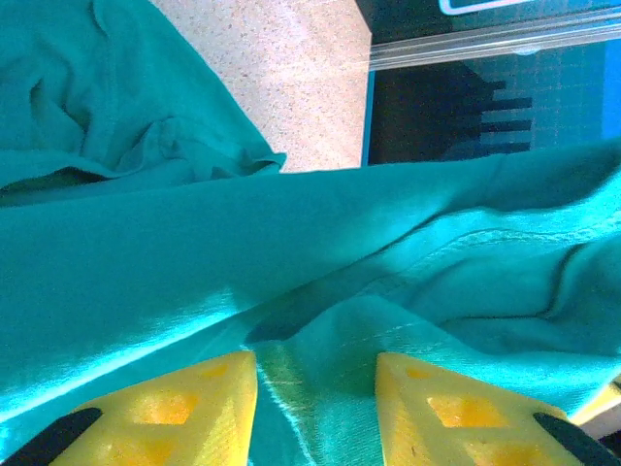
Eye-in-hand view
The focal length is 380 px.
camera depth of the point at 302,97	50.9 cm
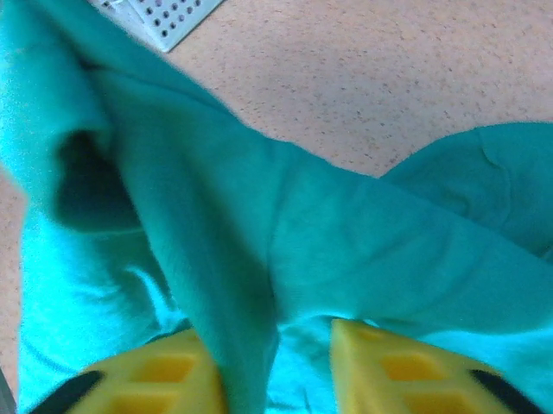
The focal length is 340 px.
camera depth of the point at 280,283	9.8 cm
